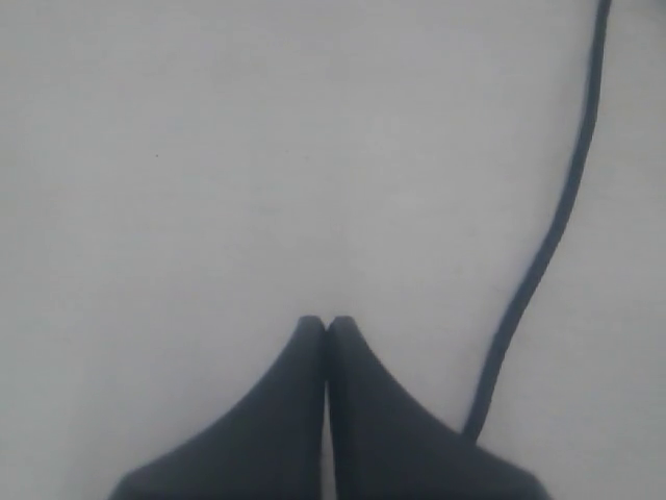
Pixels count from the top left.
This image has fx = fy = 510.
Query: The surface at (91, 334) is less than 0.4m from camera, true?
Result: yes
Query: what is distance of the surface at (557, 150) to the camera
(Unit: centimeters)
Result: about 29.9cm
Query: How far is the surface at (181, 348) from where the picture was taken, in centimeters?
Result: about 22.6cm
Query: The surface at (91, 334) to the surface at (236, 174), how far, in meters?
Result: about 0.102m
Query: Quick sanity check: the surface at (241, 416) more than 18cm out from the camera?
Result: no
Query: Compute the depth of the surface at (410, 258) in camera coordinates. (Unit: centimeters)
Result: about 25.9cm
